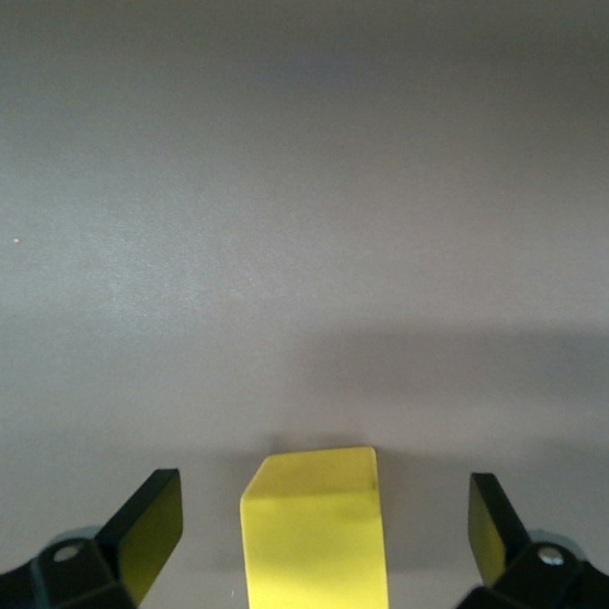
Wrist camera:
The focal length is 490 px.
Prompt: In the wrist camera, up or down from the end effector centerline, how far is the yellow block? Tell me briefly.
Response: 1.6 centimetres down in the tool frame.

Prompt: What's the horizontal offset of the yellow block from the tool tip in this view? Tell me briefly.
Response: 0.5 centimetres to the left, approximately.

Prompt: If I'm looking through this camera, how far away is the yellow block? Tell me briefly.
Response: That's 16.8 centimetres.

